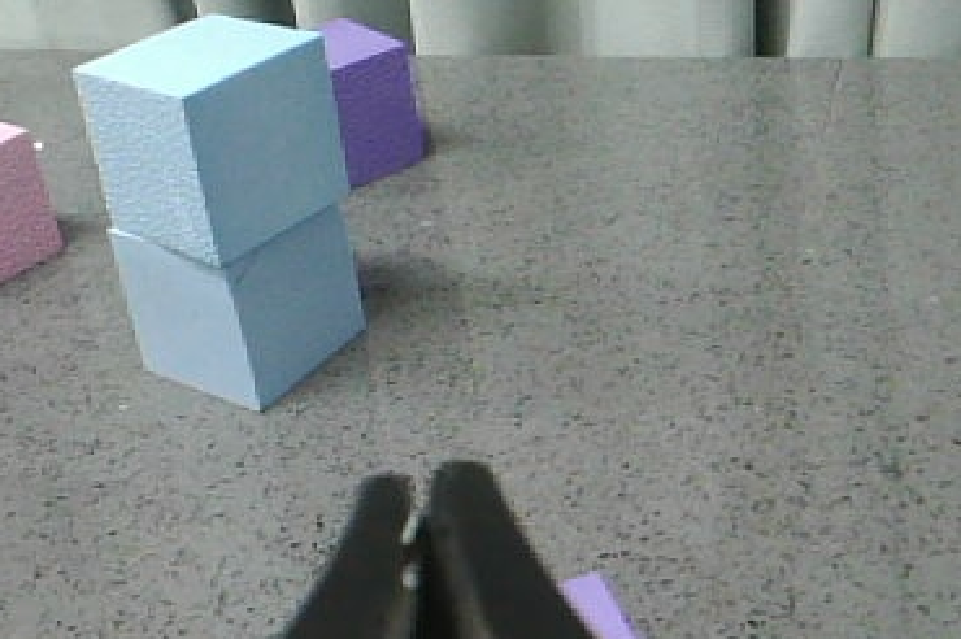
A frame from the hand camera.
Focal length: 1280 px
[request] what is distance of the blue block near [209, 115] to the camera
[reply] 0.396 m from the camera.
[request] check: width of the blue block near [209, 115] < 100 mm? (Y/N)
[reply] Y
